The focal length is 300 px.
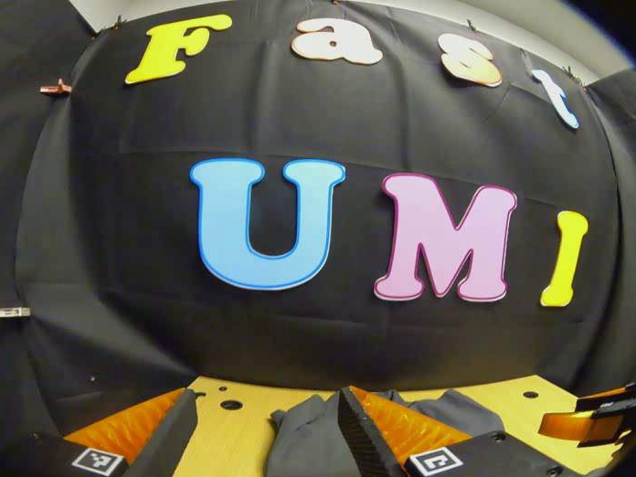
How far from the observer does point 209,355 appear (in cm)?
64.4

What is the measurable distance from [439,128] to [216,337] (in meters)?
0.793

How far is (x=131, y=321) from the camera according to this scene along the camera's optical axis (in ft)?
2.009

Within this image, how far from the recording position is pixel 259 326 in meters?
0.630

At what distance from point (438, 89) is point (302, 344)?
2.659 feet

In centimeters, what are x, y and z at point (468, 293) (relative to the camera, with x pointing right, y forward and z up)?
(37.0, 63.2, -14.0)

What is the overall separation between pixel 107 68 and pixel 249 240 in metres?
0.768

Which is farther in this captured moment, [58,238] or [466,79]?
[466,79]

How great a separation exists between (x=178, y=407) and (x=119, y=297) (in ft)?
2.199

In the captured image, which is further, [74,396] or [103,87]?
[103,87]

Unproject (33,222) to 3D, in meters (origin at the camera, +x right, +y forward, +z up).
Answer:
(-0.672, 0.452, 0.066)

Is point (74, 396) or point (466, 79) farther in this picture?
point (466, 79)

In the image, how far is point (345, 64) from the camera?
621 millimetres

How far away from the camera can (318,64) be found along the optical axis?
616 millimetres

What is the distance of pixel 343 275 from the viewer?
2.041 feet

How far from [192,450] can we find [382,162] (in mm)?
750

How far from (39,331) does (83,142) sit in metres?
0.581

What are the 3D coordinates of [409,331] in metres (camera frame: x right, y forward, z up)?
(0.227, 0.643, -0.243)

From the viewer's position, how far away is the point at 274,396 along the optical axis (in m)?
0.621

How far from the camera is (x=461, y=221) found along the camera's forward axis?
2.051 feet

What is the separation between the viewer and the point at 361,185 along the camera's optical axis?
24.34 inches
